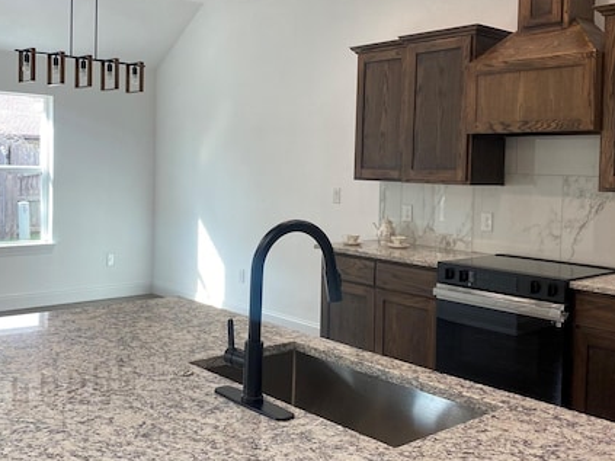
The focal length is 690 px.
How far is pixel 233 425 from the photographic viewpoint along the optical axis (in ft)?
4.26

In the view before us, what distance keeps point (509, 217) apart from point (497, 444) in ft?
9.64

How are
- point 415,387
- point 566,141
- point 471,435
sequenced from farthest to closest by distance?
point 566,141 → point 415,387 → point 471,435

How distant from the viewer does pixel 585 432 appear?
1341 mm

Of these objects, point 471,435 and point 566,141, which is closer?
point 471,435

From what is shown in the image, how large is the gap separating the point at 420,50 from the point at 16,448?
3.39 metres

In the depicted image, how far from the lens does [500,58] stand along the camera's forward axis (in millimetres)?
3625

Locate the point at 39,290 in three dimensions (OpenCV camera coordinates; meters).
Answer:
(-2.54, 0.56, 6.51)

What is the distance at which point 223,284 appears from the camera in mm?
6259

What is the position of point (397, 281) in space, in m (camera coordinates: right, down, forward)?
(0.50, 0.28, 3.92)

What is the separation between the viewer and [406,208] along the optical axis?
4590mm

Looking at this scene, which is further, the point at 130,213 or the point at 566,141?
the point at 130,213

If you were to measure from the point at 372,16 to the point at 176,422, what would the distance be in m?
4.00

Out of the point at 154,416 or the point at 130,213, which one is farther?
the point at 130,213

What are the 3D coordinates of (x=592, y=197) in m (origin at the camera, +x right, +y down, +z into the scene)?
(1.49, -0.18, 3.67)

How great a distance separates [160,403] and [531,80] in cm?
277

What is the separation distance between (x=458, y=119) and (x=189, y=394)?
2809mm

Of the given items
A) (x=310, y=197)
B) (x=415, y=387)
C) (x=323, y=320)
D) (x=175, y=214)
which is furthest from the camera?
(x=175, y=214)

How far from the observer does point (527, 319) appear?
326 cm

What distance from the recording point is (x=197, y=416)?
52.5 inches

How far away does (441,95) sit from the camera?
155 inches

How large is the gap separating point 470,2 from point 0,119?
433 cm

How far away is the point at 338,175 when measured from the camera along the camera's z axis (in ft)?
16.6
